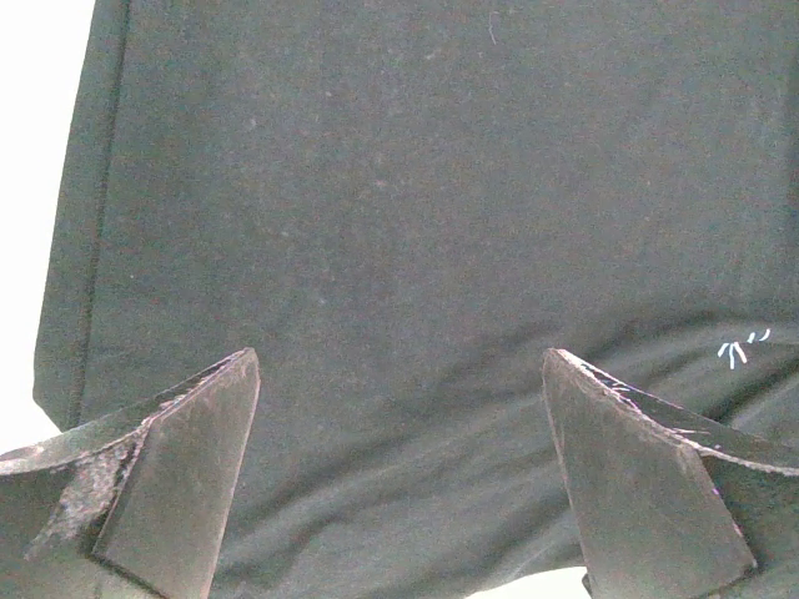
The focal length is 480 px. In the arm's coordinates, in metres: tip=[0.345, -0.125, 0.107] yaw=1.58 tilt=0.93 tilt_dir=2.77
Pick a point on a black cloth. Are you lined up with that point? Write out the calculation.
Black cloth: pixel (401, 196)
Where the gripper would land if lowered straight down: (316, 331)
Offset right in the picture ≈ 0.046 m
Offset up in the picture ≈ 0.069 m
Picture right, in the arm's axes = (cos(yaw), sin(yaw)) = (cos(1.58), sin(1.58)) = (-0.009, 1.000)
Picture up, in the arm's axes = (-sin(yaw), cos(yaw)) = (-1.000, -0.009)
Move = offset right * picture right + offset up * picture up = 0.046 * (-0.009, 1.000) + 0.069 * (-1.000, -0.009) = (-0.069, 0.045) m
Target = tip + move = (0.345, -0.125) + (-0.069, 0.045) = (0.276, -0.080) m
Length of the move = sqrt((-0.069)^2 + 0.045^2) = 0.082 m
Lined up (within 0.02 m)? 0.082 >= 0.02, so no
